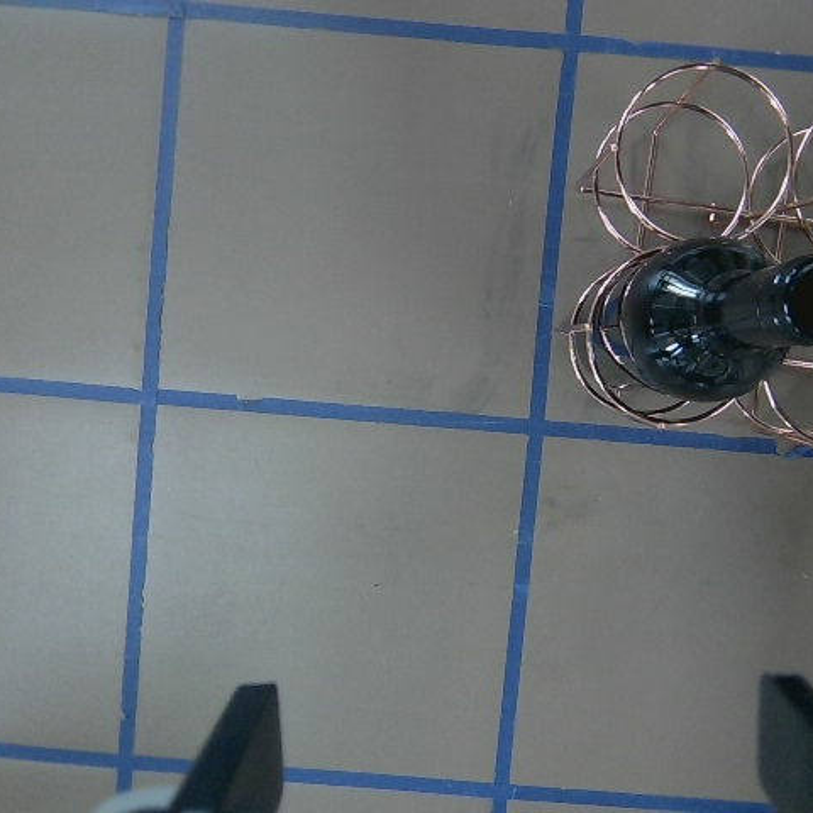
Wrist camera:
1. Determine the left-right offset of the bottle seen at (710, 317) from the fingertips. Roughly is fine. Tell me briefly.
Looks like 9 cm right.
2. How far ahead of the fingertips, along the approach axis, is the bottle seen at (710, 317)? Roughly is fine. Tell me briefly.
16 cm ahead.
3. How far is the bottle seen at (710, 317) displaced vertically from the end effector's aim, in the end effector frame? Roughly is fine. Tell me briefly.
Offset is 8 cm up.
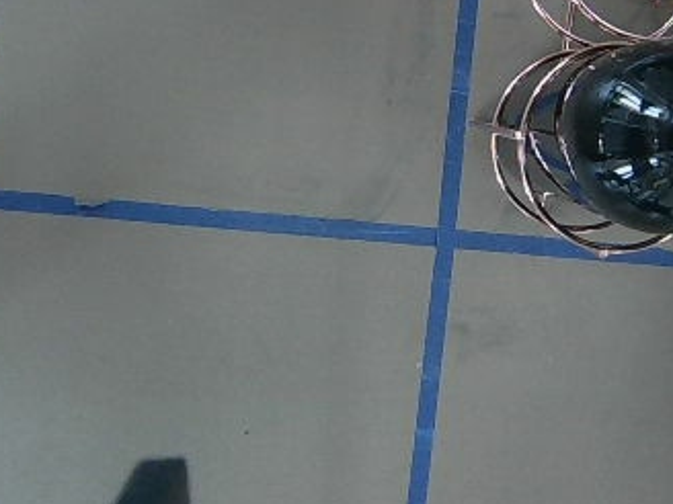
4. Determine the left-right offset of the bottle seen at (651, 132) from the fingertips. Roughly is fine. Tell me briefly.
Looks like 7 cm right.
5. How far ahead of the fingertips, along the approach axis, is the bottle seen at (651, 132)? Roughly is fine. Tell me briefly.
17 cm ahead.
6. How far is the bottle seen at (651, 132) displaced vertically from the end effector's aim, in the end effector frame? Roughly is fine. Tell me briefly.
Offset is 4 cm up.
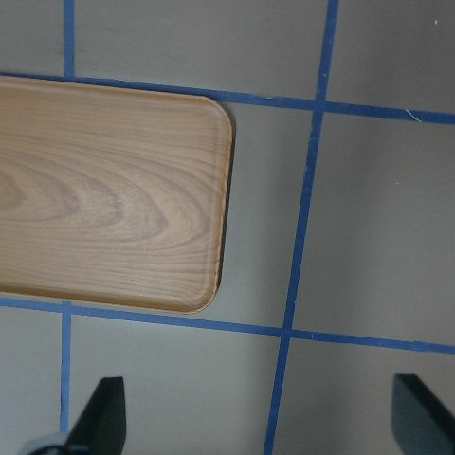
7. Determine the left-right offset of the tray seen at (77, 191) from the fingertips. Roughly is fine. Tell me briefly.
Looks like 16 cm left.
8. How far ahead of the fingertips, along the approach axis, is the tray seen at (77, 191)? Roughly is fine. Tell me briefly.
30 cm ahead.
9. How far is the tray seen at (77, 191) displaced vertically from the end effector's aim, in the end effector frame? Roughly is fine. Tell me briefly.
Offset is 6 cm up.
